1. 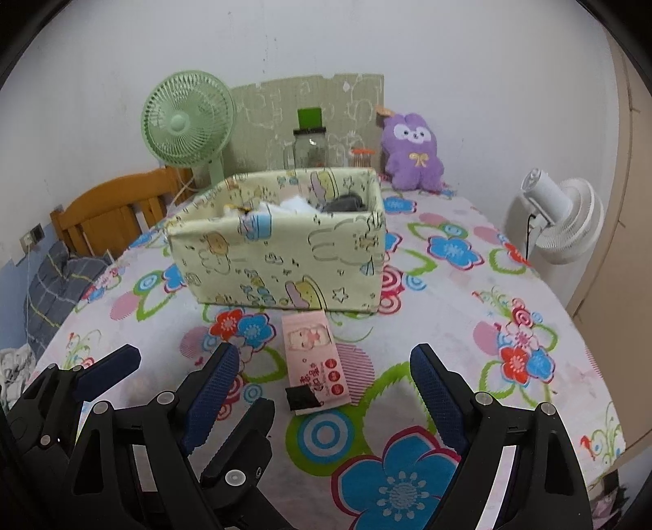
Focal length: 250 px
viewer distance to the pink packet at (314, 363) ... 7.1in.
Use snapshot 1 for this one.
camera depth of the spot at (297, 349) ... 7.5in.
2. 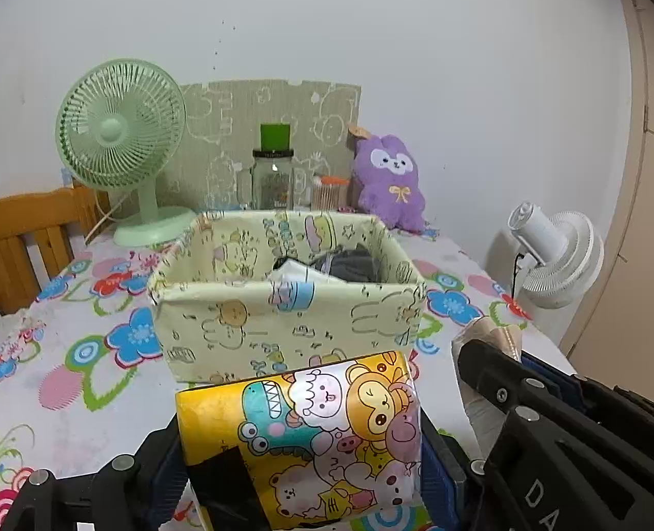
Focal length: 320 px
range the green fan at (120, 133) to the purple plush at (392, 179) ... 18.7in.
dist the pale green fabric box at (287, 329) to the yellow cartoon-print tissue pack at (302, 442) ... 5.3in.
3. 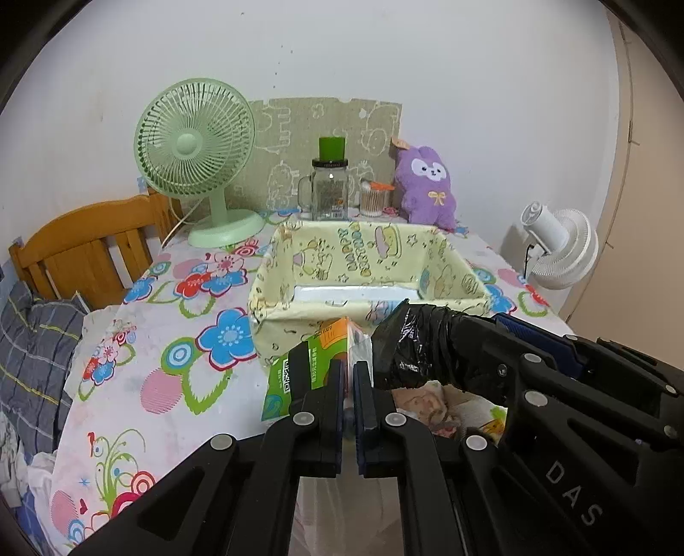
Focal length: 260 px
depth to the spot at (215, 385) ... 9.1in.
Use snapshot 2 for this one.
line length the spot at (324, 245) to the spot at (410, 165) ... 14.7in.
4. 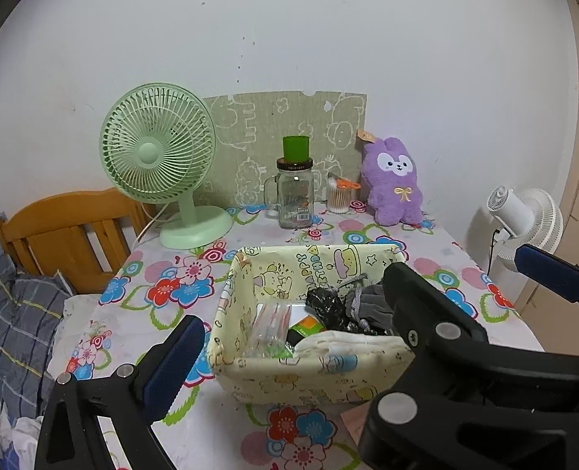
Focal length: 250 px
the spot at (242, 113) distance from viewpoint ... 21.3in.
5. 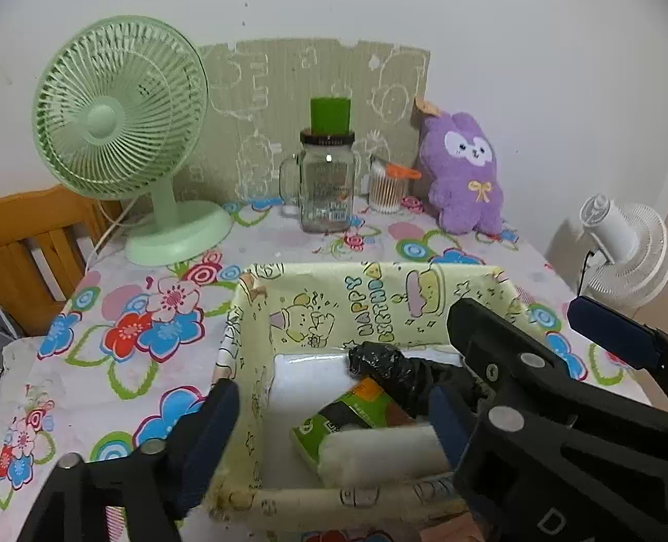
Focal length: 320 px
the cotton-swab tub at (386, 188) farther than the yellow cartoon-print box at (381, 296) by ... 10.3in.
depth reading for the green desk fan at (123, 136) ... 9.8in.
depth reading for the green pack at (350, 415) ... 7.6in.
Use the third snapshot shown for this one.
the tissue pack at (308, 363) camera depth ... 6.0in.
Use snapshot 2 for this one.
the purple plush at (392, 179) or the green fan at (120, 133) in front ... The green fan.
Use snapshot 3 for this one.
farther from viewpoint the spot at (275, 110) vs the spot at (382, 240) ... The spot at (275, 110).
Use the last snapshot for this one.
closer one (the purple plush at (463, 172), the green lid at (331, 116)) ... The green lid.
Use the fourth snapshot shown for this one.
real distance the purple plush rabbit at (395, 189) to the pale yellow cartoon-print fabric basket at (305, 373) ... 18.1in.
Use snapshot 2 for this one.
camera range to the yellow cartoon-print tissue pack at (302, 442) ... 3.2in.
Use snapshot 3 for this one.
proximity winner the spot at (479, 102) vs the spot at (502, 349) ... The spot at (502, 349).
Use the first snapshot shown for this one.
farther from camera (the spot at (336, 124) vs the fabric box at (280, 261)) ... The spot at (336, 124).
